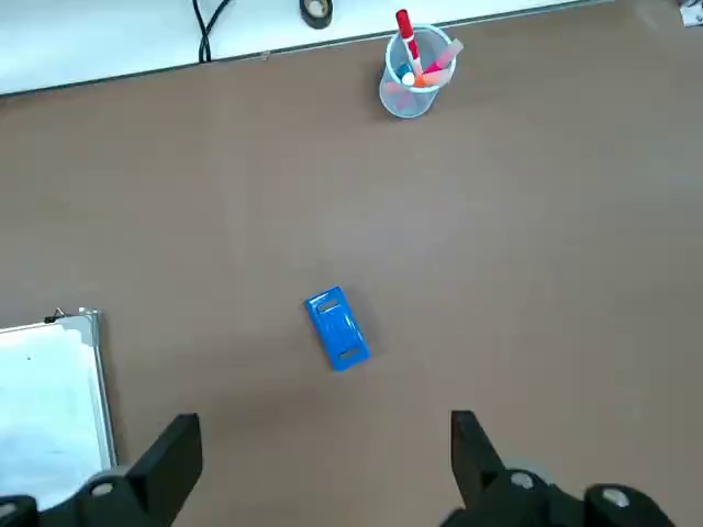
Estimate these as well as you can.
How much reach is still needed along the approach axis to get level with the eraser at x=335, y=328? 41.5 centimeters in the pointing direction.
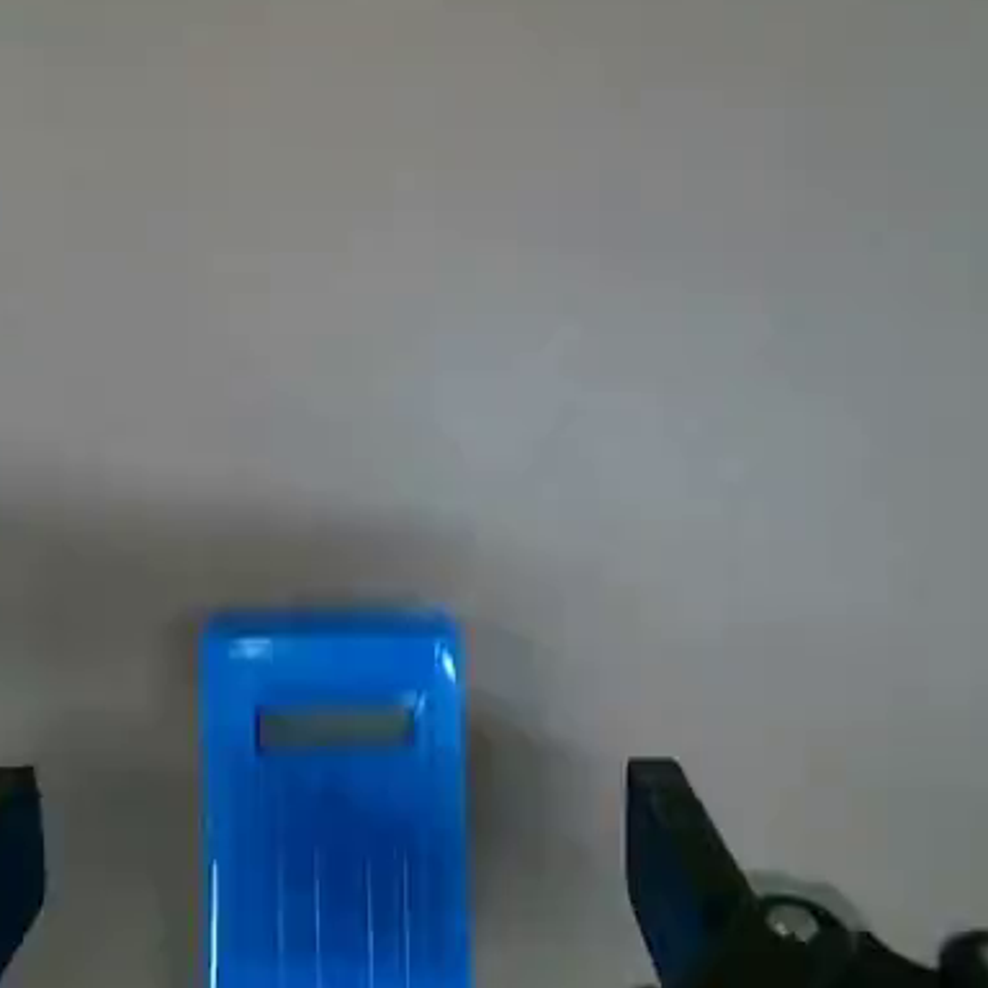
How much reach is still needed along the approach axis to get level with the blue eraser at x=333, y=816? 2.9 centimeters in the pointing direction.
